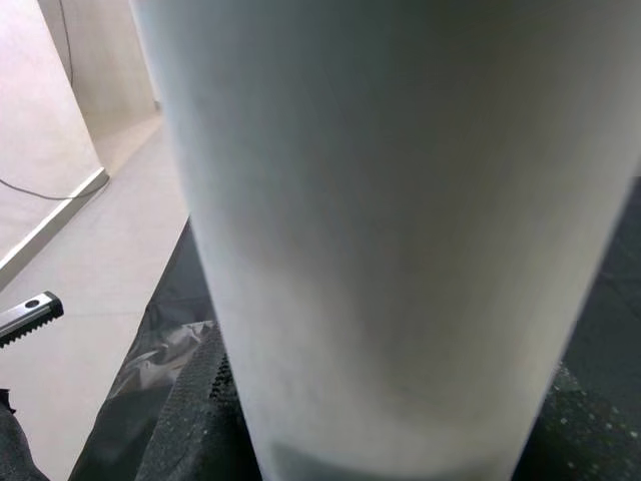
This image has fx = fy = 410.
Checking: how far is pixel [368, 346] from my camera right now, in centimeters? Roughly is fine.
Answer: Approx. 6 cm.
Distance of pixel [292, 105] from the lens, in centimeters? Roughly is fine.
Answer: Approx. 4 cm.
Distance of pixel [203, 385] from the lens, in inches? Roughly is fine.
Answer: Approx. 3 in.
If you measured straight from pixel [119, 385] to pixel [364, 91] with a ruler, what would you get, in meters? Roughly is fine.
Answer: Approx. 0.34 m.
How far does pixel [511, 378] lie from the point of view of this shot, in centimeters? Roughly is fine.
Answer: Approx. 6 cm.
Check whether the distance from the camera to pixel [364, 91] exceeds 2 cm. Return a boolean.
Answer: True
